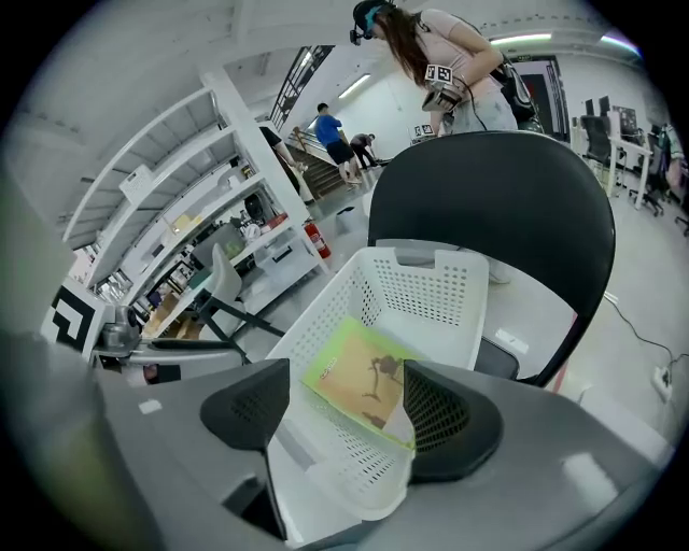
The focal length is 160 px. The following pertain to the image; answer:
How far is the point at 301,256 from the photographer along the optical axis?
4.491 feet

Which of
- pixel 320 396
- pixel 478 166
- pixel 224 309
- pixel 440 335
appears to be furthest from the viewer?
pixel 224 309

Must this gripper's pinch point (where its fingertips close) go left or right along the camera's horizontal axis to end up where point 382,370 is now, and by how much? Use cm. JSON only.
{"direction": "right", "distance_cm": 7.7}

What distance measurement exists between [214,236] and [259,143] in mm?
996

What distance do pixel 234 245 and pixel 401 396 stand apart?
1.33 metres

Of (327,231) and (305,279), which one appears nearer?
(305,279)

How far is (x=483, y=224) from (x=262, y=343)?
151.2 cm

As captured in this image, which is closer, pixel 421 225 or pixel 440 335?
pixel 421 225

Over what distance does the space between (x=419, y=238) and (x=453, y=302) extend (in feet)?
0.49

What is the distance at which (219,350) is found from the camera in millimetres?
128

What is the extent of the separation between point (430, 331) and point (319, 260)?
1227 millimetres

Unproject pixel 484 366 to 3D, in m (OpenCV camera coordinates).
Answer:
(0.297, 0.182, 0.256)

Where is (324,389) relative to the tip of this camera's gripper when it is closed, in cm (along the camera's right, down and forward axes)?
(-2.8, 14.1, 15.2)

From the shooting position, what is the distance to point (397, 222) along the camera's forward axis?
1.064ft

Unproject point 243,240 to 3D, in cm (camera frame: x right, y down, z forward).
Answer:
(-82.2, -32.8, 118.8)

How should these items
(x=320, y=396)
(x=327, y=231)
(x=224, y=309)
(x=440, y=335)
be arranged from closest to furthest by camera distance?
(x=320, y=396), (x=440, y=335), (x=224, y=309), (x=327, y=231)

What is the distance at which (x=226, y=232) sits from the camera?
103.0 cm

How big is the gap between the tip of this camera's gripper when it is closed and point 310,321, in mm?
194

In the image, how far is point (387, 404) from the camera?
24.0cm

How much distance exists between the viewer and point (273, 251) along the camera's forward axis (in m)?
1.22

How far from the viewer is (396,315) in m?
0.43

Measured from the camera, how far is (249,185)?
37.93 inches

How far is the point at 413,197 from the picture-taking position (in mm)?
272

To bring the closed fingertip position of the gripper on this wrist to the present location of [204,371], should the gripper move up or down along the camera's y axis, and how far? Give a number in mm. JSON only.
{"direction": "down", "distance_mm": 24}

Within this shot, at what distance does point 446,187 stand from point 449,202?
0.99 inches

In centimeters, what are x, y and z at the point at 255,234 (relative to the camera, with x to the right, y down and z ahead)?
(-70.9, -37.2, 118.2)

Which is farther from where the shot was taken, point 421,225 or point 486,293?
point 421,225
